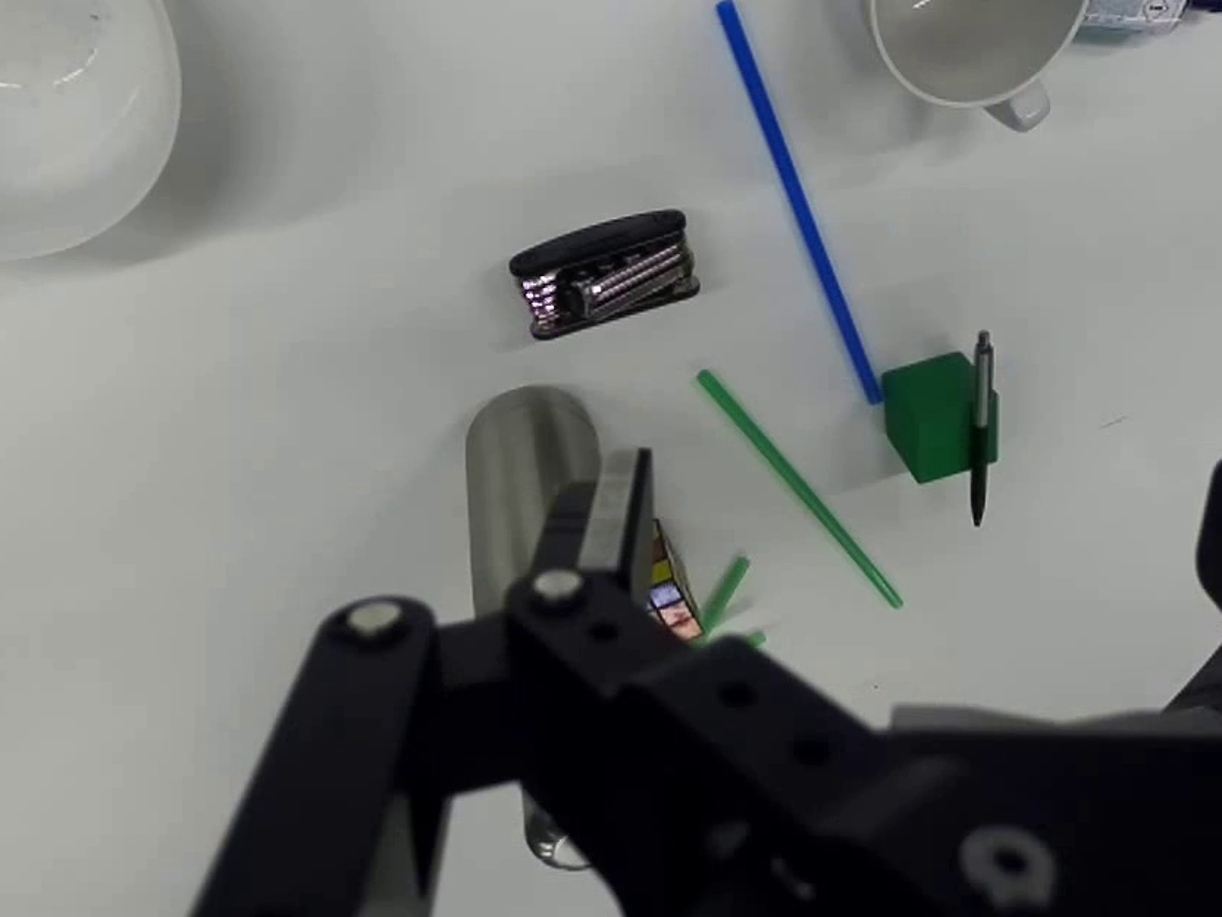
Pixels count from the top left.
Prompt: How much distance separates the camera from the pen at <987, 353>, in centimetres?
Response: 52.5

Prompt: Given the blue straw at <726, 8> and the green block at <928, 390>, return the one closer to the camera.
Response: blue straw

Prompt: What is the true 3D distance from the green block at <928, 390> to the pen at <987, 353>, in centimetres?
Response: 5.4

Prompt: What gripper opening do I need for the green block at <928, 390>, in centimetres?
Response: 4.9

